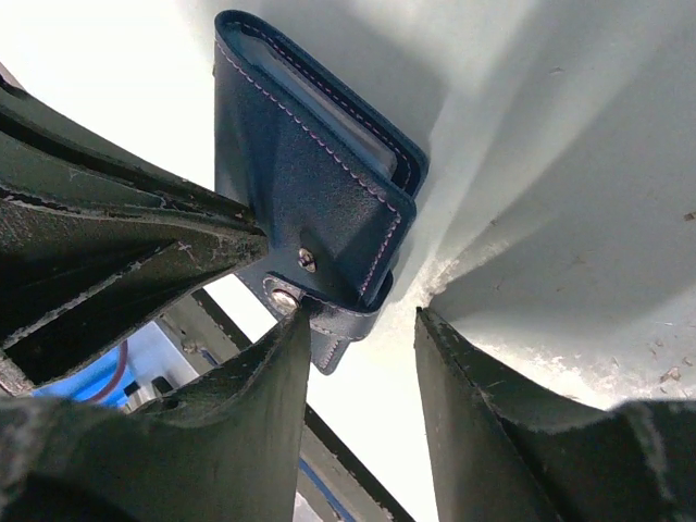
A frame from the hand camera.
Question: Find out if the spot at pixel (249, 340) is farther than 200 millimetres from the camera
Return a boolean.
Answer: True

Question: Hey, which is nearer the camera, the spot at pixel (412, 489) or the spot at pixel (47, 207)?
Answer: The spot at pixel (47, 207).

Question: Which is the closer of the two, the spot at pixel (184, 82) or the spot at pixel (554, 84)?
Answer: The spot at pixel (554, 84).

Question: Say whether the spot at pixel (362, 48) sits closer to the lens than the spot at pixel (671, 496) does. Return a boolean.
Answer: False

